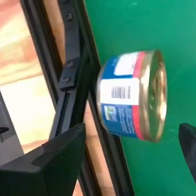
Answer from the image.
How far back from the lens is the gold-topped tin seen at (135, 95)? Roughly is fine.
~13 centimetres
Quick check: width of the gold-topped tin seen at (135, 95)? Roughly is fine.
~7 centimetres
